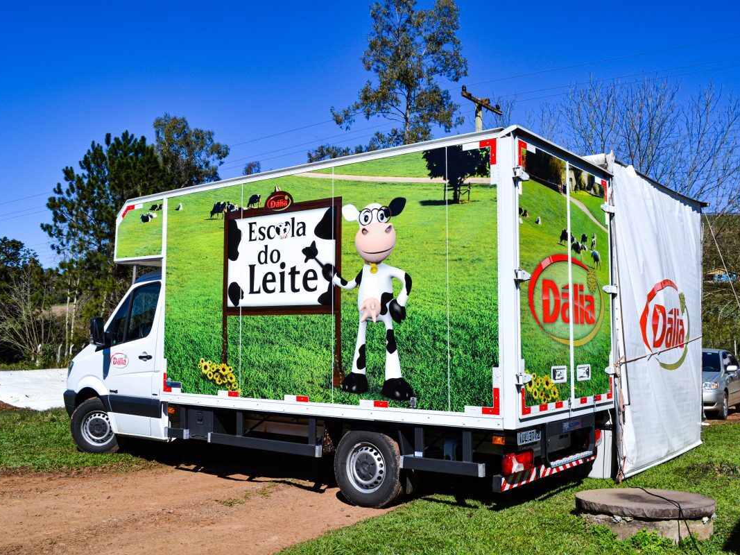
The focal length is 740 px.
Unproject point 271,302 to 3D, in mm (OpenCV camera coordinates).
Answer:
(-1063, 273, 7971)

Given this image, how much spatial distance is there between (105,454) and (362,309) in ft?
17.1

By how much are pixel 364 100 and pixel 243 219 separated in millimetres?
22227

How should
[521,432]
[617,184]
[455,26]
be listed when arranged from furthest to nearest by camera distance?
[455,26] → [617,184] → [521,432]

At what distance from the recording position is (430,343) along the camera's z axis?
6659mm

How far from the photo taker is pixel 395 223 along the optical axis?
7020mm

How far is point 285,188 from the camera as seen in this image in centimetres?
800

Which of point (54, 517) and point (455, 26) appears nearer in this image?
point (54, 517)

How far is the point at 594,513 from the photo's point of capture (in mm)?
5950

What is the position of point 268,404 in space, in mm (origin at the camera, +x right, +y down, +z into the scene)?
(-1092, 1364, 7913)

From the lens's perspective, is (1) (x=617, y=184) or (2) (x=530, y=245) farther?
(1) (x=617, y=184)

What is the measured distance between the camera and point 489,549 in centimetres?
558

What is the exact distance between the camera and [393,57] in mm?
29581

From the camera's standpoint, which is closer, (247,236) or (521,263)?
(521,263)

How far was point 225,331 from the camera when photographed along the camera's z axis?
838 cm

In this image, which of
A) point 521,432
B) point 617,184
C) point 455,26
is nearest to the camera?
point 521,432

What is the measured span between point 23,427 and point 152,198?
19.7ft

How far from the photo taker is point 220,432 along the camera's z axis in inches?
342

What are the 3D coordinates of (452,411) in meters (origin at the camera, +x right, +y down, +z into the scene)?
(0.73, 1.18, 6.47)

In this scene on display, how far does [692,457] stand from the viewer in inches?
363

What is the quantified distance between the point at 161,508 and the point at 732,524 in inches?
214

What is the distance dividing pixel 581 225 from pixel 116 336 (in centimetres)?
624

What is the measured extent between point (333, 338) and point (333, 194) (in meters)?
1.47
